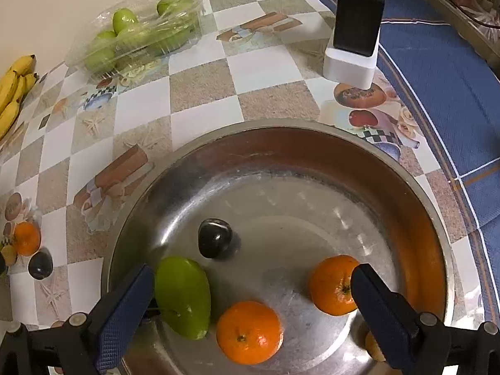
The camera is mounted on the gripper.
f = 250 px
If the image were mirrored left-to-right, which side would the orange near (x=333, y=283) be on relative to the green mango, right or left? left
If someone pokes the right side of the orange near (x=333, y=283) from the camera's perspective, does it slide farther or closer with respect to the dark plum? closer
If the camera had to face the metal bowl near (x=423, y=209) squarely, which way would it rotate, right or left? right
